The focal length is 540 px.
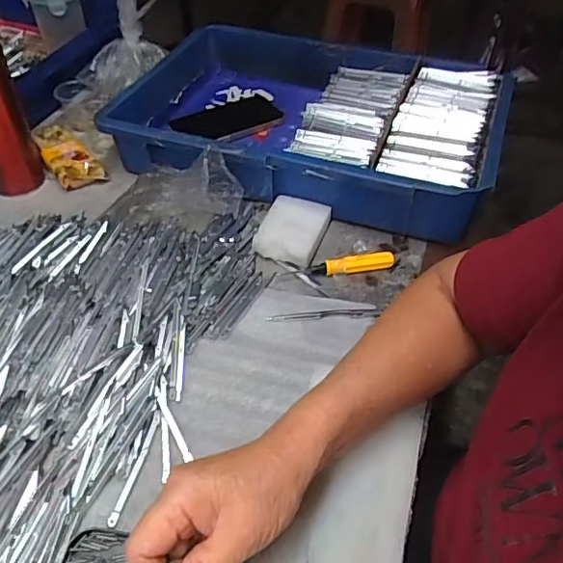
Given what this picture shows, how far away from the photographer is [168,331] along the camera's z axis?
46.3cm

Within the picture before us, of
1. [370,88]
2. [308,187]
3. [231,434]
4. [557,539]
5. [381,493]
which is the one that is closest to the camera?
[557,539]

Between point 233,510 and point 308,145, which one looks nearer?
point 233,510

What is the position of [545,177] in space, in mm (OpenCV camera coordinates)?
(792, -311, 1617)

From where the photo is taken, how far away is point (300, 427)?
31.5 cm

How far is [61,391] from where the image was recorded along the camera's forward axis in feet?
1.33

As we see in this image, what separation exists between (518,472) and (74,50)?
0.71 m

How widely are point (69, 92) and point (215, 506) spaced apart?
0.59 meters

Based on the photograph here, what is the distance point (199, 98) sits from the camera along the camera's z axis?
2.395 feet

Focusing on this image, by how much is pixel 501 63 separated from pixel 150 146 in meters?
1.30

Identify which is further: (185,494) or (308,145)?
(308,145)

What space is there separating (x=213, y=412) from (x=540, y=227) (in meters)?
0.27

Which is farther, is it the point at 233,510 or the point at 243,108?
the point at 243,108

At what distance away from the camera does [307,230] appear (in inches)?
20.81

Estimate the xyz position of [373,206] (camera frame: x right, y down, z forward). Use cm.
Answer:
(9.1, -7.4, 53.2)

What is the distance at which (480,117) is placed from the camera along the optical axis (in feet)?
1.88

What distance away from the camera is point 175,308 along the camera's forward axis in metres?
0.47

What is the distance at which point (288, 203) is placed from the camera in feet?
1.82

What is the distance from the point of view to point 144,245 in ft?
1.67

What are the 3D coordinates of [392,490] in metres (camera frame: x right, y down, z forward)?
(0.077, 0.145, 0.374)

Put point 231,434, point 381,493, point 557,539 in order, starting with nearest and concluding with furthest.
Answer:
1. point 557,539
2. point 381,493
3. point 231,434

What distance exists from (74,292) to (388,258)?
28.8cm

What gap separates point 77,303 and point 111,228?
4.09 inches
